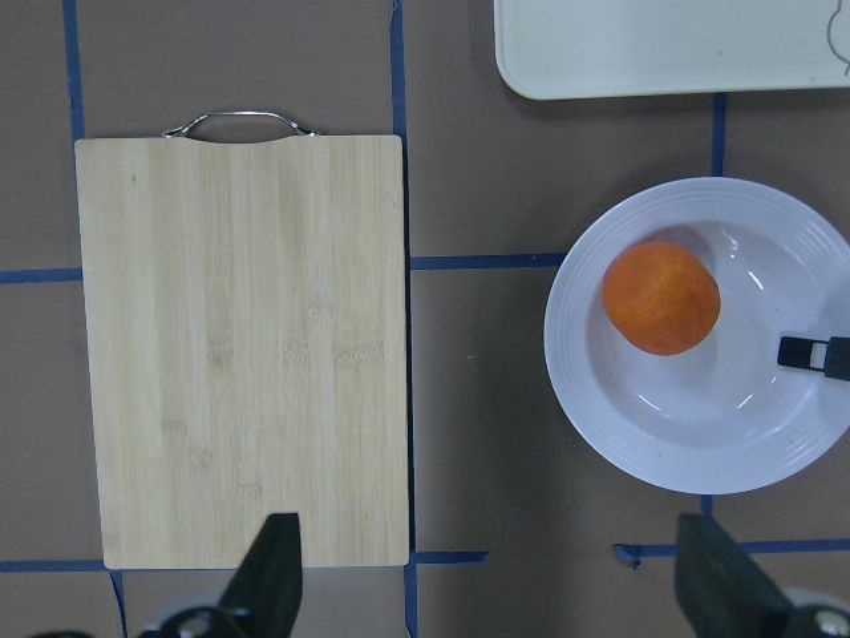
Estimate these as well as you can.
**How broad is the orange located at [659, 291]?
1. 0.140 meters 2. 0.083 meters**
2. 0.083 meters

